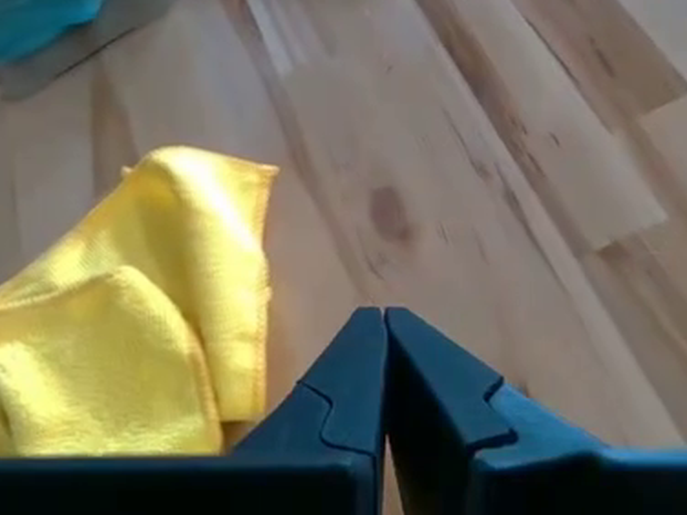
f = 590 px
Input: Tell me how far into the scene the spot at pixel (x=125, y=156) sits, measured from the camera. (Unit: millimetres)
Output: 344 mm.
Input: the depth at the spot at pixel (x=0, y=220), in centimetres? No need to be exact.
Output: It's 35 cm away.
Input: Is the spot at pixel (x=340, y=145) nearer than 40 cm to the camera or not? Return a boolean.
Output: True
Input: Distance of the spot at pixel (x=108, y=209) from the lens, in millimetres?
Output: It's roughly 299 mm from the lens.
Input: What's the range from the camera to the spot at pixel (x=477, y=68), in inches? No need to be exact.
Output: It's 12 in away.
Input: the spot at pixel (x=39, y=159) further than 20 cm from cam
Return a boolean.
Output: True
